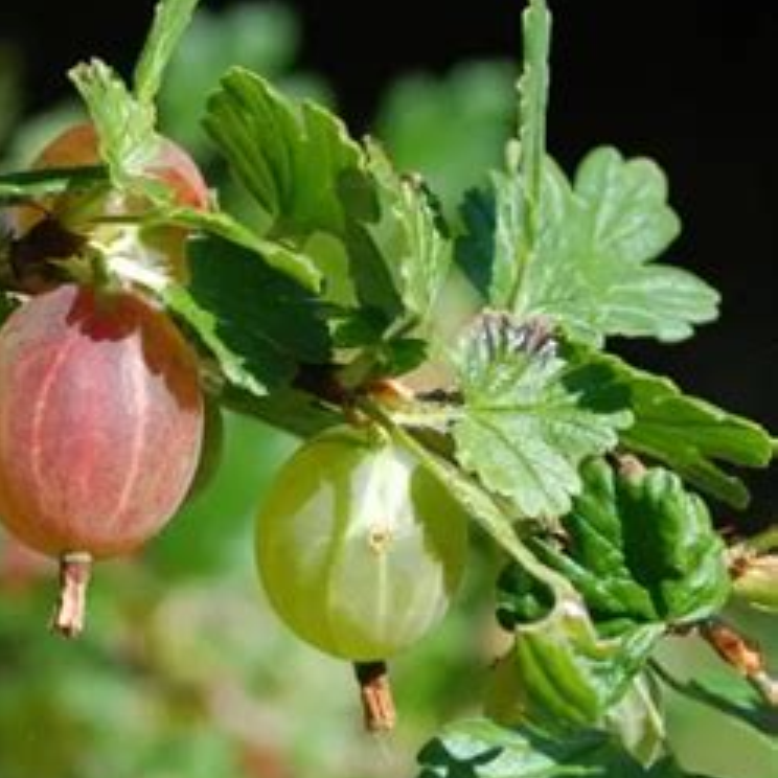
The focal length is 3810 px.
Between the surface at [622, 283] and the surface at [585, 676], what's closest to the camera? Reply in plain English. -> Of the two, the surface at [622, 283] and the surface at [585, 676], the one nearest the camera is the surface at [585, 676].
What distance separates the gooseberry near [86, 428] from the camera in cm? Reply in plain English. -> The distance from the camera to the gooseberry near [86, 428] is 27.9 cm.
Please give distance of the gooseberry near [86, 428] from the surface at [622, 283]. Report lengths in cm. Reply in plain English. -> As the crow flies, the gooseberry near [86, 428] to the surface at [622, 283] is 6.1 cm.
Along the viewing direction, how far away is the surface at [312, 497] in cm? Reply in plain English. -> The surface at [312, 497] appears at a camera distance of 29.1 cm.
